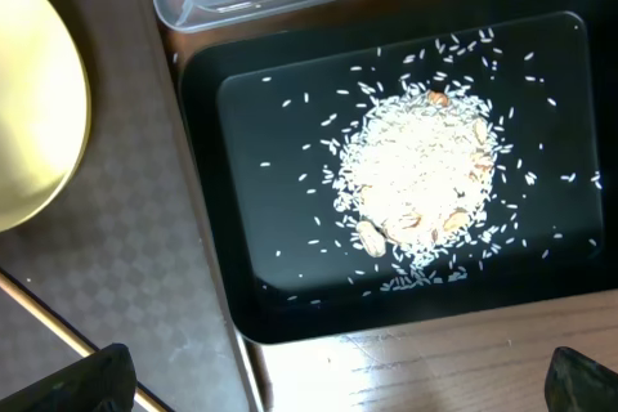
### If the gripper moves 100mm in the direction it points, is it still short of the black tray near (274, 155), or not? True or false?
True

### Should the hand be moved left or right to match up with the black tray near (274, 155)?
Left

